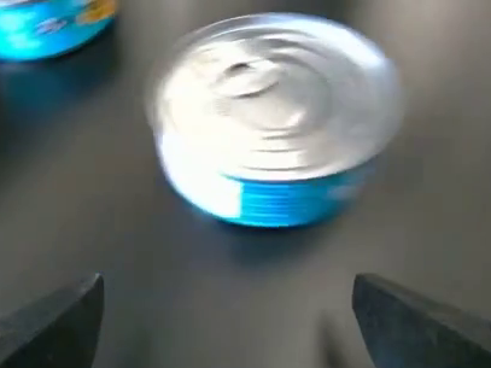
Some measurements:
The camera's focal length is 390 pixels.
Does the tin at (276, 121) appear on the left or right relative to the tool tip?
From what I can see, right.
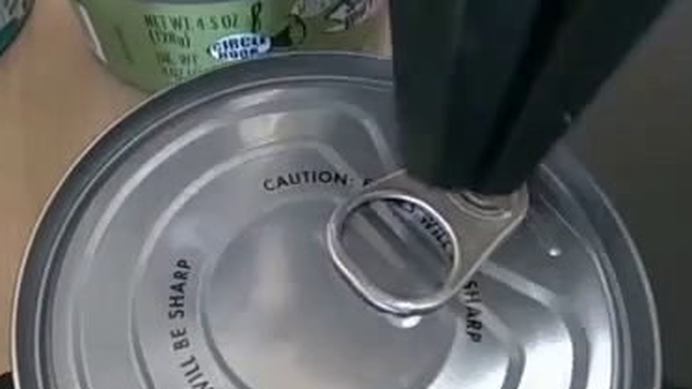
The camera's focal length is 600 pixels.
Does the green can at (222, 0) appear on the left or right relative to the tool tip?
From what I can see, left.
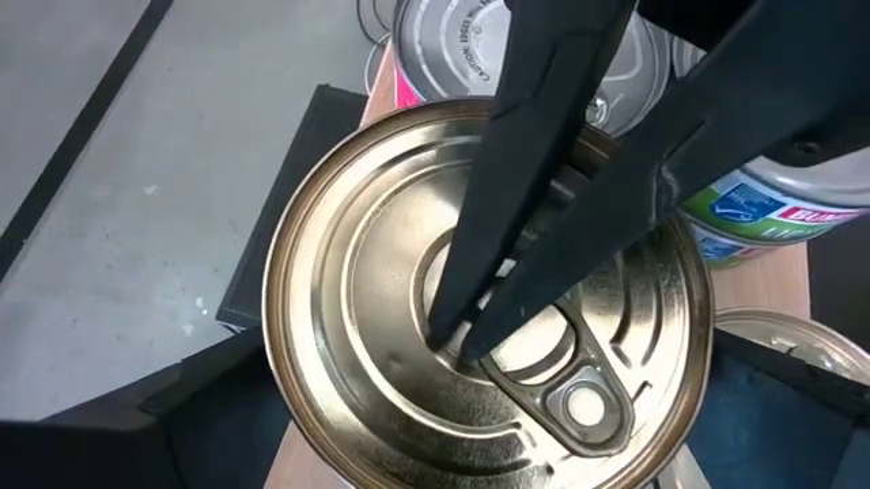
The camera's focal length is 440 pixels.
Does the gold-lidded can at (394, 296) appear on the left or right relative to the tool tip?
From what I can see, left.
